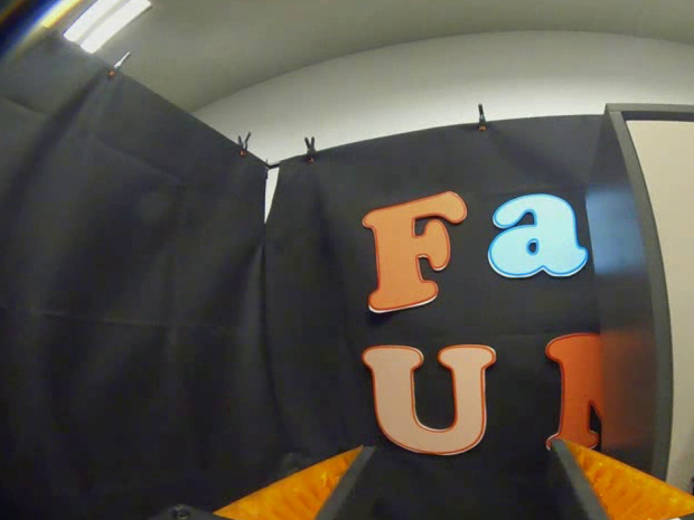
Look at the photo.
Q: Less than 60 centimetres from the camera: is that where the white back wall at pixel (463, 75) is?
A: No
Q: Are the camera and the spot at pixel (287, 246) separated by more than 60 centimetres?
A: Yes
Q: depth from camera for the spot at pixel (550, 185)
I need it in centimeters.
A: About 72.8 centimetres
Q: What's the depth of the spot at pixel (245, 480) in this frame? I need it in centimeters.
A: About 68.7 centimetres
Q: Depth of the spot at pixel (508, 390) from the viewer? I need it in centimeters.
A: About 63.3 centimetres
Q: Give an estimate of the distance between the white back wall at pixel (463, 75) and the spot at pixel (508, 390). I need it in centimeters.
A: About 146.6 centimetres
